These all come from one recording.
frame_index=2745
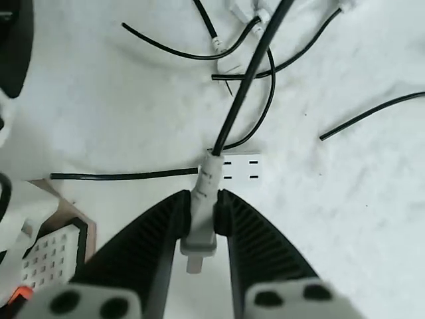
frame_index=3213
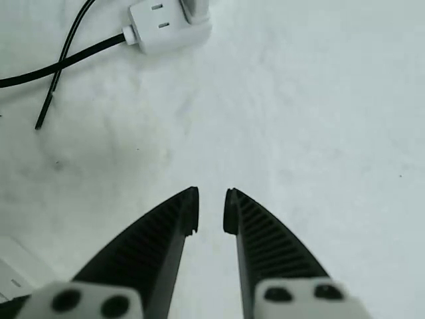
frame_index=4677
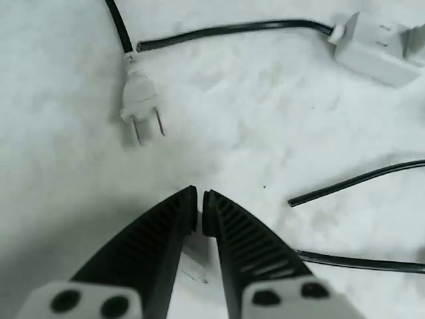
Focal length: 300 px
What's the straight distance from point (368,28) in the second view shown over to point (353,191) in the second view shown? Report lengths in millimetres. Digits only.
114
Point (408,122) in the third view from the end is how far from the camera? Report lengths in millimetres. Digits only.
257
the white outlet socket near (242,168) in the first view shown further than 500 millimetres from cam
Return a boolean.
false
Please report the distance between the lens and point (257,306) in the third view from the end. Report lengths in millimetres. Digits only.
71
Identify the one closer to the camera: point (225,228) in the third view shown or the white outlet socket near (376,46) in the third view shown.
point (225,228) in the third view shown
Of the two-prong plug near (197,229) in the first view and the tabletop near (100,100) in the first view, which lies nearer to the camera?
two-prong plug
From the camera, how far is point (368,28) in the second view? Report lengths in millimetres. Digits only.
211
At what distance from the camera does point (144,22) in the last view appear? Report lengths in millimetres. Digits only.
185
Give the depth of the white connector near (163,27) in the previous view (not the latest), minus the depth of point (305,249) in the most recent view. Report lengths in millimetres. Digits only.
25
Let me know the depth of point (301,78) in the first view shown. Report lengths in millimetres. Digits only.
264
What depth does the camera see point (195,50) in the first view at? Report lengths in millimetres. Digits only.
271
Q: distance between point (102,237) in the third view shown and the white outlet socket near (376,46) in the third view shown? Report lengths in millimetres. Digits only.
184
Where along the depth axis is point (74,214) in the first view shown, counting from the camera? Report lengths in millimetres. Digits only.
273
